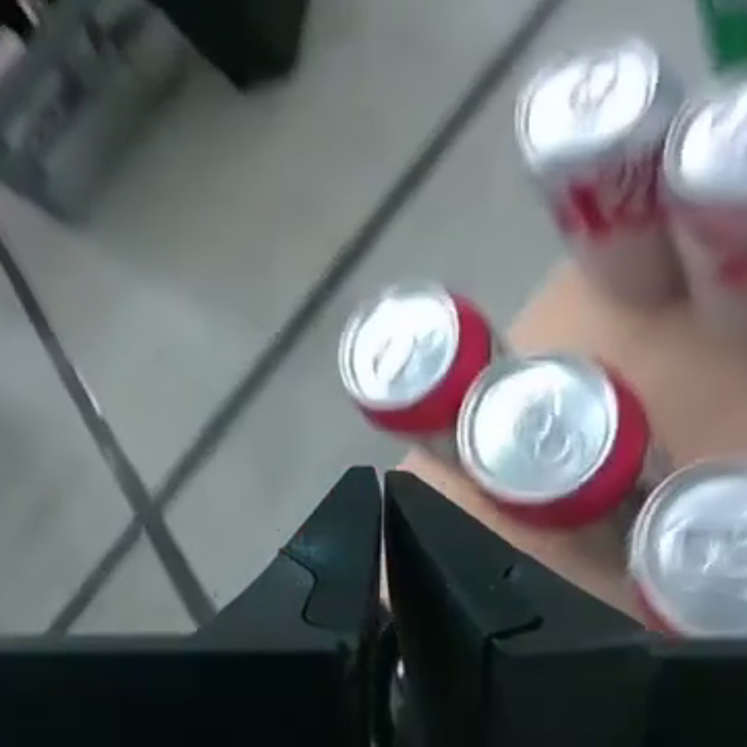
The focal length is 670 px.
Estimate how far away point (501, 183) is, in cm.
165.8
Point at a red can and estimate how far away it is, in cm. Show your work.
Position in the image: (422, 345)
Endpoints: (384, 430), (443, 288)
Size in pixels = √((443 - 384)² + (430 - 288)²) = 154 px
Physical size ≈ 6.1 cm
Distance = focal length × physical size / size in pixels = 670 × 6.1 / 154 = 26.5 cm
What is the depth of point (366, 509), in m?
0.09
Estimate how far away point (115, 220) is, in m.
2.63
